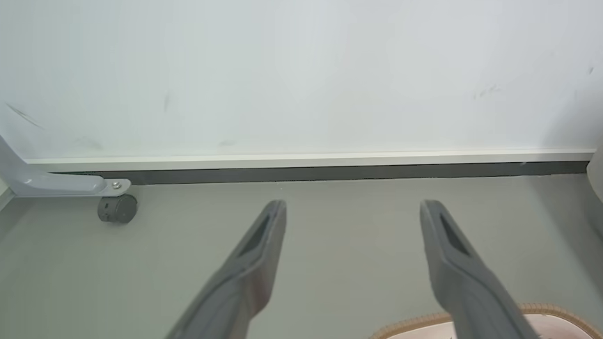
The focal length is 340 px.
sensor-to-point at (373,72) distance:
55.3 cm
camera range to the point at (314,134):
63.2 cm
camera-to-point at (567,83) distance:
54.0 cm
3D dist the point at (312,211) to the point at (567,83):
51.9 cm
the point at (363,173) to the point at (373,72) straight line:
21.8 cm
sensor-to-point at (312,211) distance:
64.8 cm
